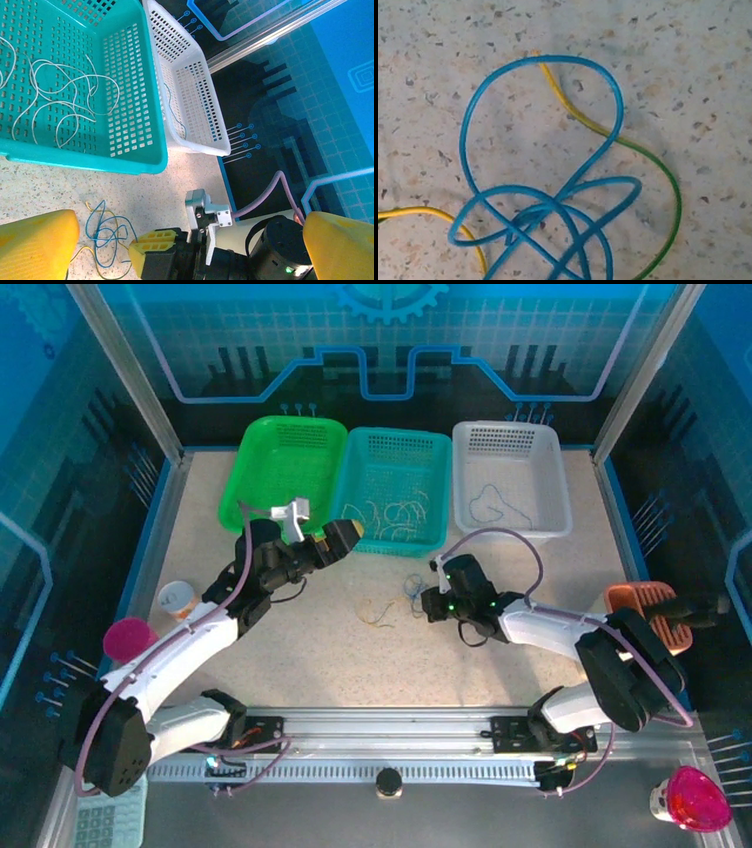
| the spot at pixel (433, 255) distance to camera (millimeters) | 143 |
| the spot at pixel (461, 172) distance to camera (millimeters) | 149 |
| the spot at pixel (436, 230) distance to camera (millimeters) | 145 |
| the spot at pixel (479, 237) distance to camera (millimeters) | 142 |
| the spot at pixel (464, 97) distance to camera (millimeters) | 157 |
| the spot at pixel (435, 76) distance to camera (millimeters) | 162 |
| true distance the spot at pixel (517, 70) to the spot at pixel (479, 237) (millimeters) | 57 |
